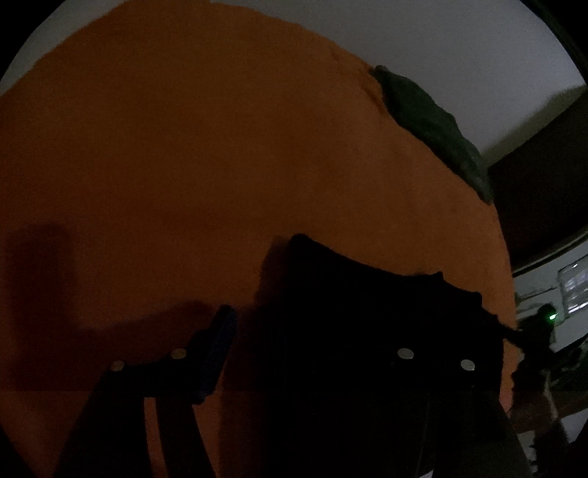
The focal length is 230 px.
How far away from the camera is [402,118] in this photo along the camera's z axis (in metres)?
0.378

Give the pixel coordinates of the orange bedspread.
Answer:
(220, 146)

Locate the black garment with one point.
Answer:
(367, 313)
